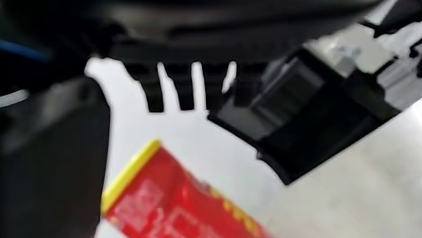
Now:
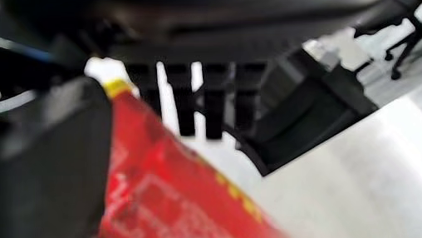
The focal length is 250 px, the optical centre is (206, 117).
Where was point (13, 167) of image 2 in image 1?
on the gripper
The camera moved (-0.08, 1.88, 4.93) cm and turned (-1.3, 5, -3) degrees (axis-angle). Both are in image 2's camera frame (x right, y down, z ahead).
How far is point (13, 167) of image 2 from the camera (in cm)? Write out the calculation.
Match in image 1: it moves with the camera, so can't triangulate
Depth ~ 5.3 cm
